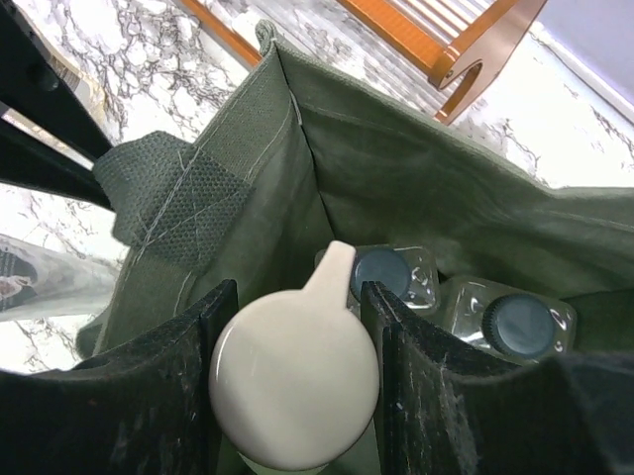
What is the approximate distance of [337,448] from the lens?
101 millimetres

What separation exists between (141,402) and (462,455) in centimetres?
5.5

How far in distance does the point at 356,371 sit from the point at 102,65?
0.52 meters

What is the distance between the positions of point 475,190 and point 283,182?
0.09m

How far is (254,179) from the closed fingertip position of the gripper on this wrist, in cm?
4.8

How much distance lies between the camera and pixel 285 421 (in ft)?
0.33

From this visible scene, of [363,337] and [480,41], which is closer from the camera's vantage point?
[363,337]

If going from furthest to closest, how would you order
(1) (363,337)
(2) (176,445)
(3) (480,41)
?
(3) (480,41)
(1) (363,337)
(2) (176,445)

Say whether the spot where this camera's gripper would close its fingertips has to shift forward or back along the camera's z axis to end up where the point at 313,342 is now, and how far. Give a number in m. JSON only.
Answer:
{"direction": "back", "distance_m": 0.041}

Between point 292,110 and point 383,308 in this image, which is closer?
point 383,308

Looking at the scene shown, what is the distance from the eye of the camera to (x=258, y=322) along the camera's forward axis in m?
0.11

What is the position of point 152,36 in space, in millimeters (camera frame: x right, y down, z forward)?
(-205, -249, 474)

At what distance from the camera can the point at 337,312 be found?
112mm

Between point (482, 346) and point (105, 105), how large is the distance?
474mm

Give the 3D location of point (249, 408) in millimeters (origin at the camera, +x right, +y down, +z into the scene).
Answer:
(-18, 44, 100)

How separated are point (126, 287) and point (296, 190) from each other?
105 millimetres

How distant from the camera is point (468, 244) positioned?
0.25 m

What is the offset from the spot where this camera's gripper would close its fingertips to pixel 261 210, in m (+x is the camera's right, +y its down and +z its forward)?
(-0.020, -0.032, 0.031)

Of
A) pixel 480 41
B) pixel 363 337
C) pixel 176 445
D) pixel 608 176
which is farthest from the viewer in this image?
pixel 608 176

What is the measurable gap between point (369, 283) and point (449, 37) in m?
0.23

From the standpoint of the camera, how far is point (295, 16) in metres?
0.47

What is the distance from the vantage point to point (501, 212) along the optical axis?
163 millimetres

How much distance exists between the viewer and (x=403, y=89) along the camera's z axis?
43.8 centimetres

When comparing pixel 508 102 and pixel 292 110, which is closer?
pixel 292 110

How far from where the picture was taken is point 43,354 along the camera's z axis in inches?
15.90

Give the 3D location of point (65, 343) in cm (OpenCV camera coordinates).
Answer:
(-26.5, 11.0, 40.5)

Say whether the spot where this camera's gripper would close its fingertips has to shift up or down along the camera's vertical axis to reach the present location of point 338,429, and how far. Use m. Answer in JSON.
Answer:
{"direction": "down", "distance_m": 0.032}
